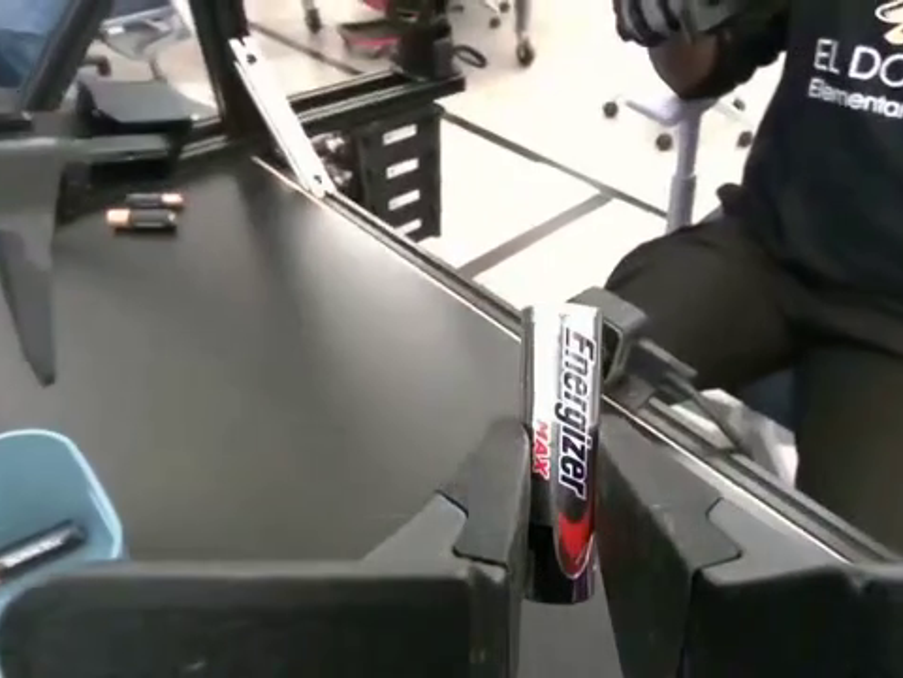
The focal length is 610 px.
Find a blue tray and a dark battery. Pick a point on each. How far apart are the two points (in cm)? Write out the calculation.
Blue tray: at (15, 483), depth: about 26.8 cm
Dark battery: at (563, 326), depth: about 10.5 cm
Gap in the image plane: about 23.6 cm
Depth gap = 26.8 - 10.5 = 16.3 cm
Straight-line distance = sqrt(gap in the image plane^2 + depth gap^2) = sqrt(23.6^2 + 16.3^2) = 28.7 cm
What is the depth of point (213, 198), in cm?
55.7
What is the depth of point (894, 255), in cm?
51.7
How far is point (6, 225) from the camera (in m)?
0.198
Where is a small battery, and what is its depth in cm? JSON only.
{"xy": [128, 219], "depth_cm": 51.1}
